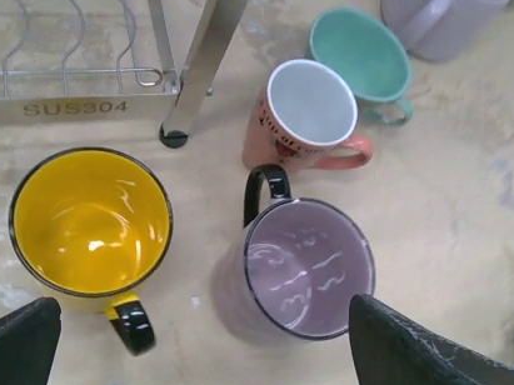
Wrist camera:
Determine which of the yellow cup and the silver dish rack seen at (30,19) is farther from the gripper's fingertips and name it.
the silver dish rack
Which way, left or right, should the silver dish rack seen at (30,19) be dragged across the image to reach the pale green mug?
right
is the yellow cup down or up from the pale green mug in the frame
down
